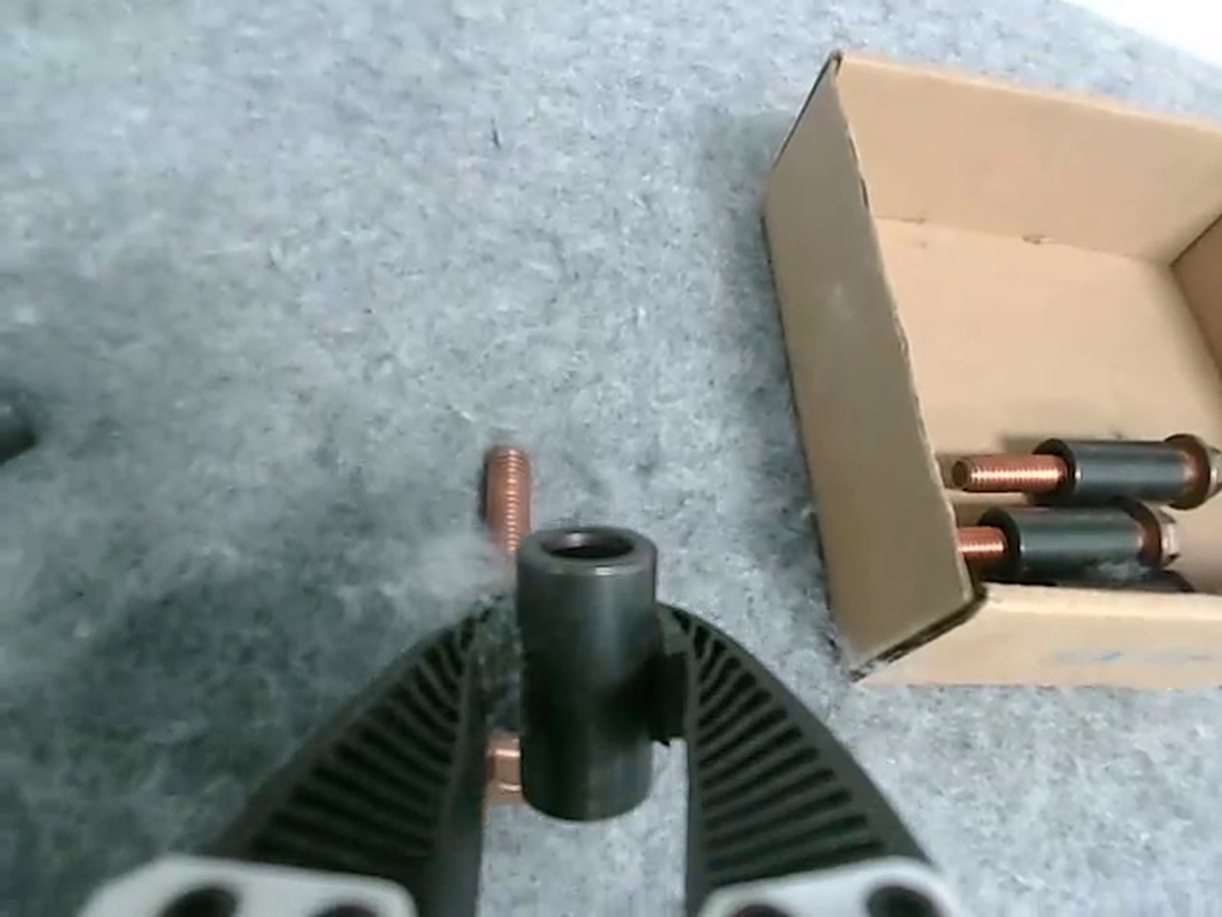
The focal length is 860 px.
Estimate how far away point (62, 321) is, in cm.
18.3
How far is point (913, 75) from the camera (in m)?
0.217
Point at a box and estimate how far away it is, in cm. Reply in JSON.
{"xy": [841, 383], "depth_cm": 19.6}
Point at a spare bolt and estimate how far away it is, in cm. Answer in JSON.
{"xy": [506, 493], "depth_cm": 18.3}
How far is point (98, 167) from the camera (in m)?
0.205
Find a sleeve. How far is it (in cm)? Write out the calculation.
Pixel: (585, 574)
Endpoints: (589, 528), (589, 820)
Apparent span = 820 - 528 = 292 px
Actual span ~ 3.9 cm
Depth = focal length * actual span / apparent span = 860 * 3.9 / 292 = 11.5 cm
